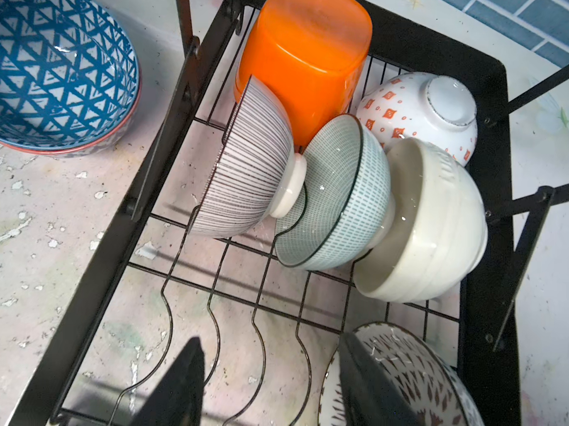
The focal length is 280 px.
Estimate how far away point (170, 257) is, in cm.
23.9
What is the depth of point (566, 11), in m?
0.39
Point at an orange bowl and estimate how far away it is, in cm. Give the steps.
Location: (303, 45)
Edges: (248, 37), (355, 87)
Size in pixels = √((355 − 248)² + (87 − 37)²) = 118 px
Real size ≈ 9.0 cm
Depth = focal length × real size / size in pixels = 280 × 9.0 / 118 = 21.4 cm
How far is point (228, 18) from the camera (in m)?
0.26
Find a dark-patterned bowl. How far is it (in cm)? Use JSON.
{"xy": [411, 376], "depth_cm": 19.7}
